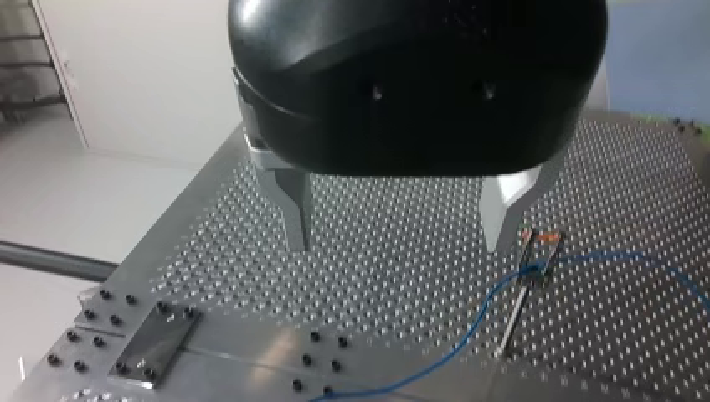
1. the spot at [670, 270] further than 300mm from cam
yes
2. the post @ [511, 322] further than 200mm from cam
yes
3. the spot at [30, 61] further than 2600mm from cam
no
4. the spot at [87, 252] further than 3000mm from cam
no
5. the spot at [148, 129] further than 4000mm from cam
no
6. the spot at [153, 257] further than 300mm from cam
yes
